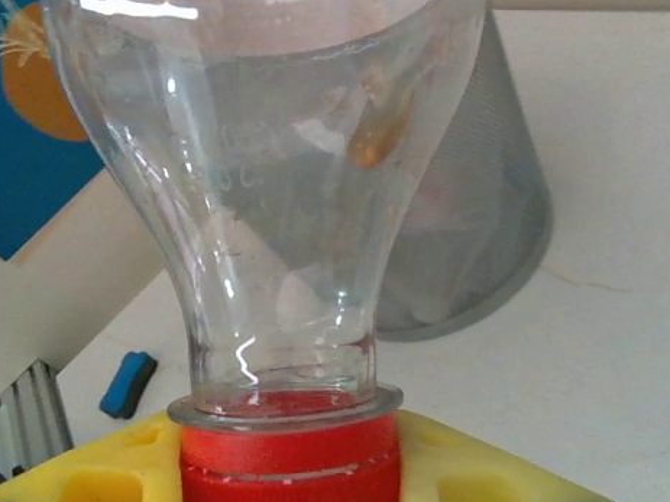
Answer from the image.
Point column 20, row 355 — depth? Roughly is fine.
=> 72 cm
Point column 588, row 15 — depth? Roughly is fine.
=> 61 cm
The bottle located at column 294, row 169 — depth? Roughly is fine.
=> 8 cm
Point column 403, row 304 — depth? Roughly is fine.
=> 43 cm
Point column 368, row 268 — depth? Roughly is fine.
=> 8 cm
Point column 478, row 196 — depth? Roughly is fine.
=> 38 cm
